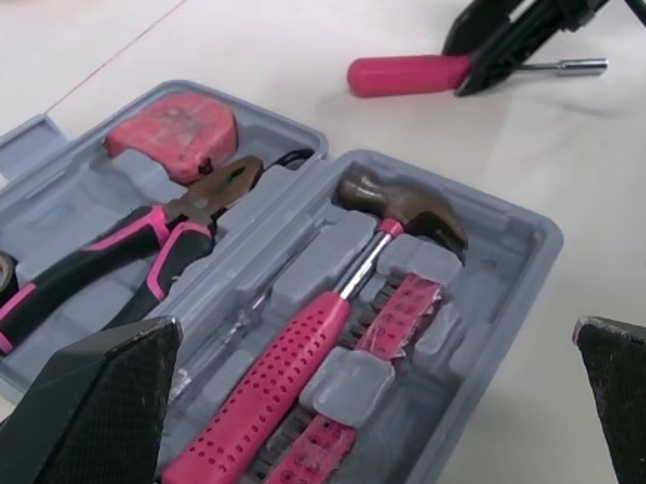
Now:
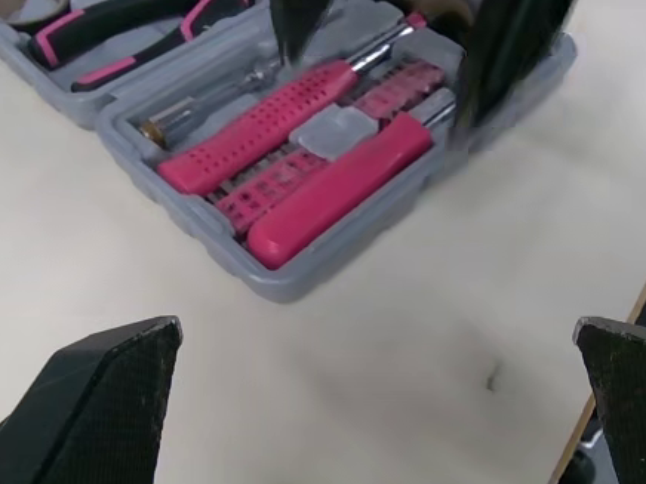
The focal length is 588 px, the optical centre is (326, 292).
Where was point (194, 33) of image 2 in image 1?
[164, 288]
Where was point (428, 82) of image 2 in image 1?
[430, 301]
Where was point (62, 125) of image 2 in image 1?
hidden
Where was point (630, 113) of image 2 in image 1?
[624, 282]
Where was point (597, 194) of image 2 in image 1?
hidden
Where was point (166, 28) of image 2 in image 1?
[130, 281]
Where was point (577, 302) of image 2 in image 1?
out of view
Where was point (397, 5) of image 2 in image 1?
[367, 211]
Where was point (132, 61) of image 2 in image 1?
hidden
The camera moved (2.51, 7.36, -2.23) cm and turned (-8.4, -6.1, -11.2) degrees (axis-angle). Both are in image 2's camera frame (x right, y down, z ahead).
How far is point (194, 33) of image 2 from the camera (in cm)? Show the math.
Same point in image 1: (164, 288)
Lens distortion: small
Without the rotation = (164, 288) rotated by (8.4, 6.1, 11.2) degrees = (240, 177)
Disparity in y = 177 - 33 = 144 px
Pixels from centre = 177 - 292 = -115 px
Depth = (focal length · move down - pixels from centre · move ahead) / disparity = (588 · 7.36 - (-115) · (-2.23)) / 144 = (4327.68 - 256.45) / 144 = 4071.23 / 144 = 28.3 cm
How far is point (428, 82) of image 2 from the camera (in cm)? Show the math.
Same point in image 1: (430, 301)
Lens distortion: small
Without the rotation = (430, 301) rotated by (8.4, 6.1, 11.2) degrees = (501, 241)
Disparity in y = 241 - 82 = 159 px
Pixels from centre = 241 - 292 = -51 px
Depth = (focal length · move down - pixels from centre · move ahead) / disparity = (588 · 7.36 - (-51) · (-2.23)) / 159 = (4327.68 - 113.73) / 159 = 4213.95 / 159 = 26.5 cm
